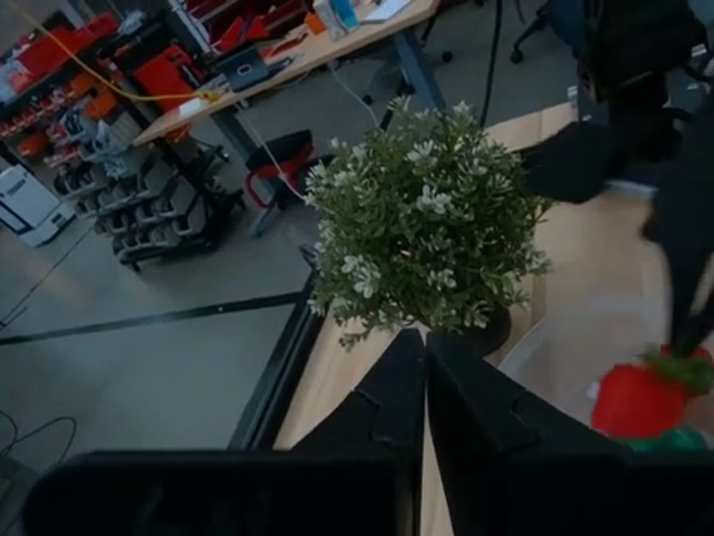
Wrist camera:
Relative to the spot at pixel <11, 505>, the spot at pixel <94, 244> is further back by 8 feet.
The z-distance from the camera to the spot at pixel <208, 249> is 10 feet.
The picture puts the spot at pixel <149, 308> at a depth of 10 feet.
